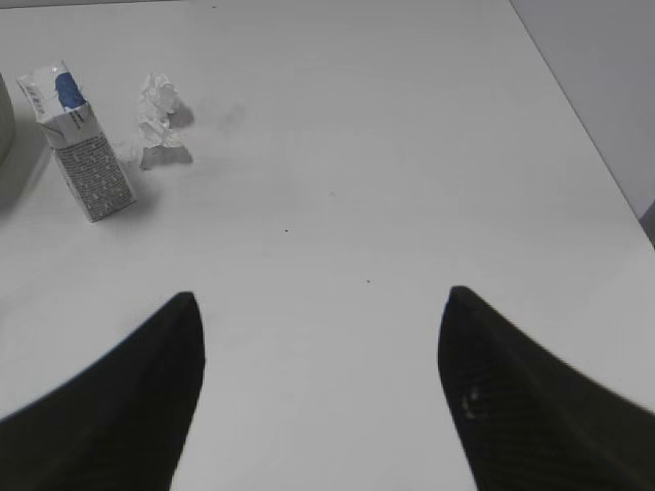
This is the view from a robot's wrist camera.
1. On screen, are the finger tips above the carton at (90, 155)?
no
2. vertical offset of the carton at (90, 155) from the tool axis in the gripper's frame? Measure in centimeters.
3.3 down
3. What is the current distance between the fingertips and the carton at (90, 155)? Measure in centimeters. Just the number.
31.2
